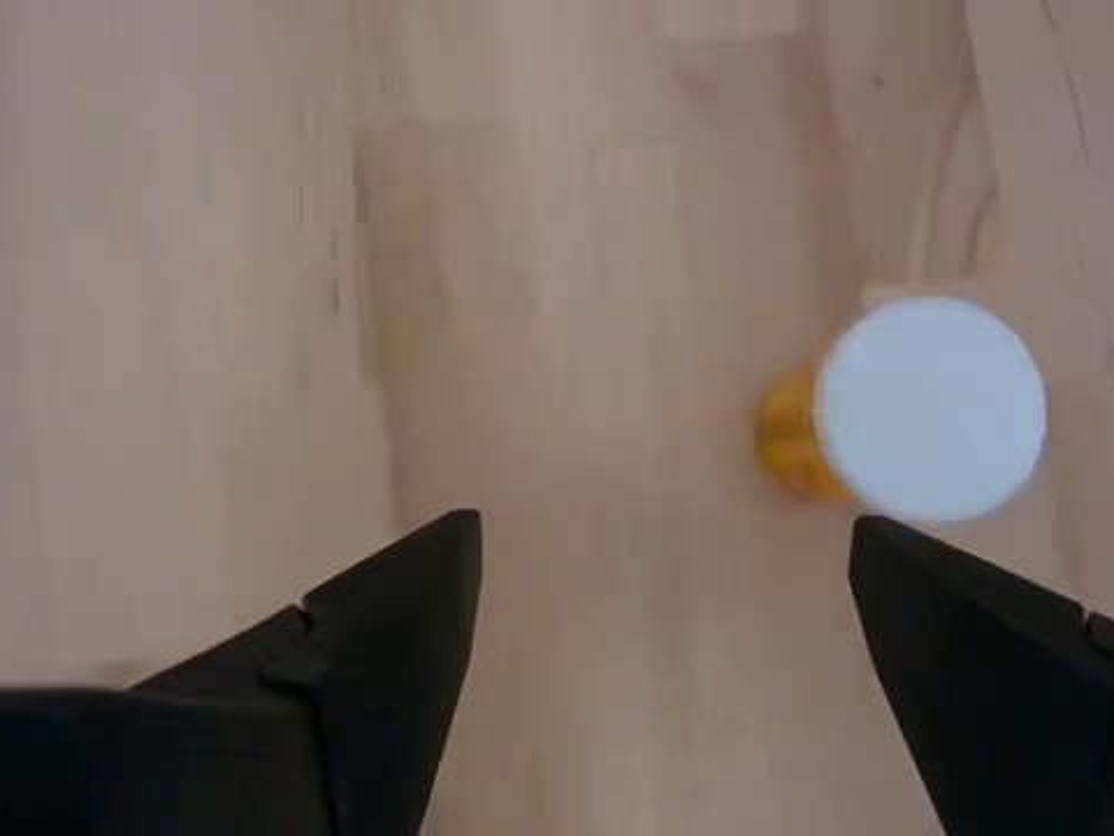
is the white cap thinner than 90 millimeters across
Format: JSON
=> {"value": true}
